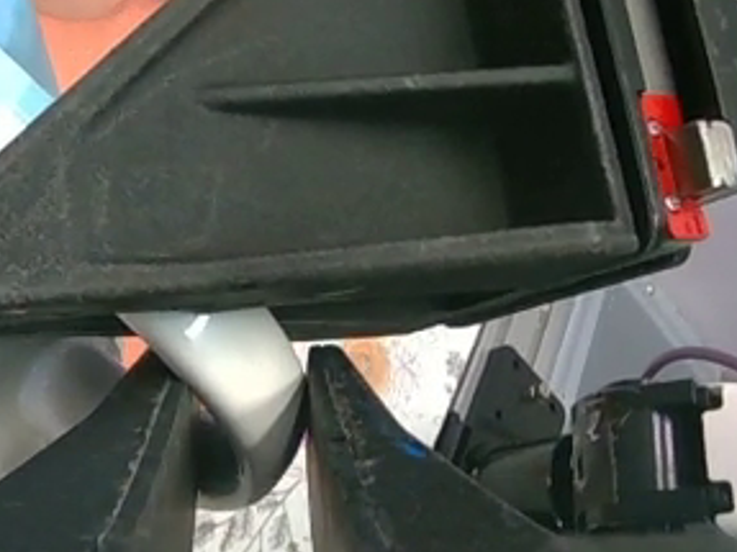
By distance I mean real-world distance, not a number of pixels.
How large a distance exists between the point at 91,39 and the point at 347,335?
0.346m

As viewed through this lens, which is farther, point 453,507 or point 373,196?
point 373,196

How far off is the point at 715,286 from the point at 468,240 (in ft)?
2.413

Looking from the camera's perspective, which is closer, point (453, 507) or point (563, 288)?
point (453, 507)

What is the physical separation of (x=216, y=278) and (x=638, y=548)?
7.6cm

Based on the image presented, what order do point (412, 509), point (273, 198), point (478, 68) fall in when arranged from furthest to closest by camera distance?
point (478, 68), point (273, 198), point (412, 509)

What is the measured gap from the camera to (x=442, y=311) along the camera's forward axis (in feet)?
0.507

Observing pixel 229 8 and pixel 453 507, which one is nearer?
pixel 453 507

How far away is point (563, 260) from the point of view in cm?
12.4

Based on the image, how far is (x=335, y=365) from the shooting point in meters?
0.129

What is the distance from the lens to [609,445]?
1.620ft

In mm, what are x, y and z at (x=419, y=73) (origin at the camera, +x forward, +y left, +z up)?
(130, -6, 26)

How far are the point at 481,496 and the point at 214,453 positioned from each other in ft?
0.154

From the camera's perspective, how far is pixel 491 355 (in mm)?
628

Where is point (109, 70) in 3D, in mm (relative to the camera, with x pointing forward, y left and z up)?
(106, 28, 22)

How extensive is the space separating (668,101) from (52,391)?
0.303ft

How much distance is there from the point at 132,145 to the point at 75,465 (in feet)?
0.114

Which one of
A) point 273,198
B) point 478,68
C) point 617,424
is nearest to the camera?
point 273,198

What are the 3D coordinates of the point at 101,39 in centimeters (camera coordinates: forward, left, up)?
(46.0, 12.6, 11.1)

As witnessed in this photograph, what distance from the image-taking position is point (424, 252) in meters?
0.115

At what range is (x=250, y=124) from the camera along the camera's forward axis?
0.376ft

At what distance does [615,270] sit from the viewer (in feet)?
0.469

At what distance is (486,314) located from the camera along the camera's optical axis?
0.535ft
